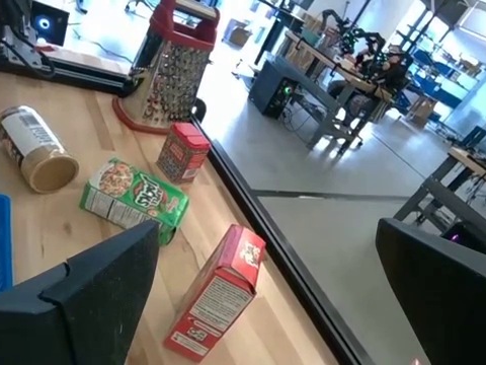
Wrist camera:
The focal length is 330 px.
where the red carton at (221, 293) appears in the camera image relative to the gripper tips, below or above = below
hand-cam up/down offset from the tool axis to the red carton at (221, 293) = 0.137 metres down
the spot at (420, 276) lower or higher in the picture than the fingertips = lower
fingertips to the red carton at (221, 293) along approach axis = 0.137 metres
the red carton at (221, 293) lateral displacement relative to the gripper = 0.032 metres to the left
